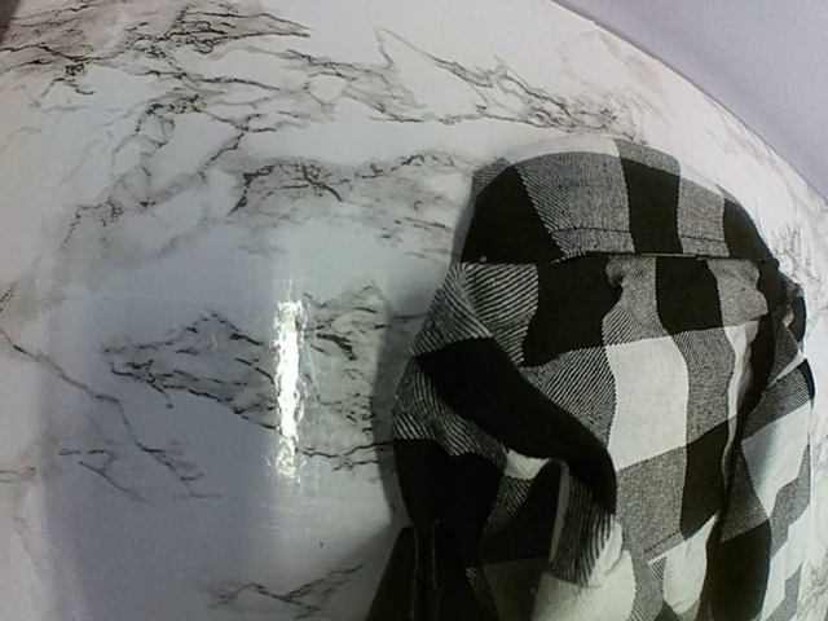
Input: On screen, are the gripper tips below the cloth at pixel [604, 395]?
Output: yes
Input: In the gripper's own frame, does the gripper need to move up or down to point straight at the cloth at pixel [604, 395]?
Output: up
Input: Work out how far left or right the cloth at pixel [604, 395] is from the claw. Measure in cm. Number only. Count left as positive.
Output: -5.0
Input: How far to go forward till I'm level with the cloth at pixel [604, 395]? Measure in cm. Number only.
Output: 3.2
